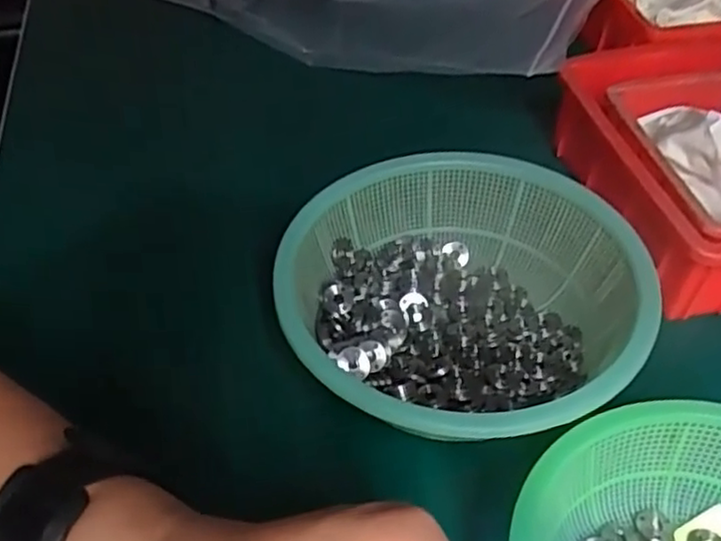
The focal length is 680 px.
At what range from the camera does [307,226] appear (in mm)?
383

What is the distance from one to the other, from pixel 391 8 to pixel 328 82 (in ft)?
0.274

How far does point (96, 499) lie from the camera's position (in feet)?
0.732

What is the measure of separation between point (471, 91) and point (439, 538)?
1.406 ft

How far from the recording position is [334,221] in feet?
1.309

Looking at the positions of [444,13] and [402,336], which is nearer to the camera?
[402,336]

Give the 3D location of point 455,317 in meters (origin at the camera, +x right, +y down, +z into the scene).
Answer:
(0.056, 0.029, 0.405)

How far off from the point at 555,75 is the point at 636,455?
0.275m

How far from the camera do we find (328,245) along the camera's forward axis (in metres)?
0.399

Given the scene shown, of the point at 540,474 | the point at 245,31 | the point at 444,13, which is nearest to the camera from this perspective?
the point at 540,474

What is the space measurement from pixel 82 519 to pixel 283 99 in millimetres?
535

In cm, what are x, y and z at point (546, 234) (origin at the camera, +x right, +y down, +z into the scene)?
(11.0, -1.9, 41.5)

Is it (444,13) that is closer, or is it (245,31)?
(444,13)

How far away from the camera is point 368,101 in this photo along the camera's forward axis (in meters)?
0.642

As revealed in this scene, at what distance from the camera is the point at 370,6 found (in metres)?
0.594

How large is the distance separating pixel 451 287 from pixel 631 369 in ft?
0.434

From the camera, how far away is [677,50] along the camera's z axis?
526mm

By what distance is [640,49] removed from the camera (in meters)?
0.524

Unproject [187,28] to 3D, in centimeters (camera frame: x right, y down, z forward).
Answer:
(-16.2, -21.9, 67.7)

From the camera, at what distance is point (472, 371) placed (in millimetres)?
365

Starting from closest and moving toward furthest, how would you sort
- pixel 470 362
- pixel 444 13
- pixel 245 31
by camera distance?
pixel 470 362, pixel 444 13, pixel 245 31

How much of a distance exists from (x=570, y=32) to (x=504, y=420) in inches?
12.91

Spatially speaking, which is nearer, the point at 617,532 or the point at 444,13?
the point at 617,532
